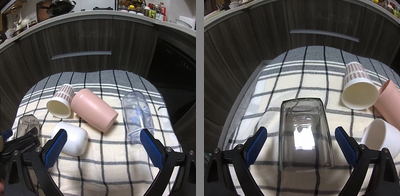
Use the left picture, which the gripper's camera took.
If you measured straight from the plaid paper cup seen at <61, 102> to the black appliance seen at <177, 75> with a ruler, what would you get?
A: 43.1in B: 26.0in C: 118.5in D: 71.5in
B
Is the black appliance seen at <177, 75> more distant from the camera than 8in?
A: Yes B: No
A
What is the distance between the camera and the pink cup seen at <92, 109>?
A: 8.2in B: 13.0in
A
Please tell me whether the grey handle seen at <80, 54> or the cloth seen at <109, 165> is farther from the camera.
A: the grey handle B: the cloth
A
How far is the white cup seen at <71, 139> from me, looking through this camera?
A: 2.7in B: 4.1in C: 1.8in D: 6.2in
D
